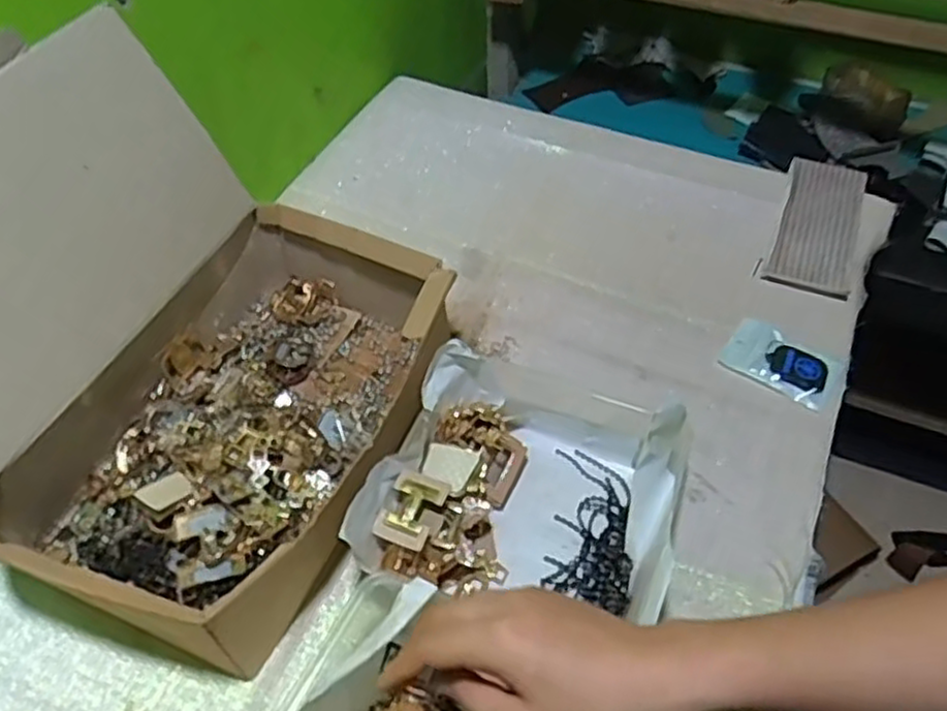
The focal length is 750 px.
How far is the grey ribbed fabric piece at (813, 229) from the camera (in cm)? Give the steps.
Opposite edges: (837, 165), (803, 290)
Real size ≈ 13.3 cm
Size in the image = sqrt((837 - 803)^2 + (290 - 165)^2) = 130 px
Depth = focal length * real size / size in the image = 750 * 13.3 / 130 = 76.7 cm
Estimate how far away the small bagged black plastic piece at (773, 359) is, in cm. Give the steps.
Opposite edges: (728, 339), (837, 392)
Real size ≈ 11.1 cm
Size in the image = sqrt((837 - 728)^2 + (392 - 339)^2) = 121 px
Depth = focal length * real size / size in the image = 750 * 11.1 / 121 = 68.8 cm
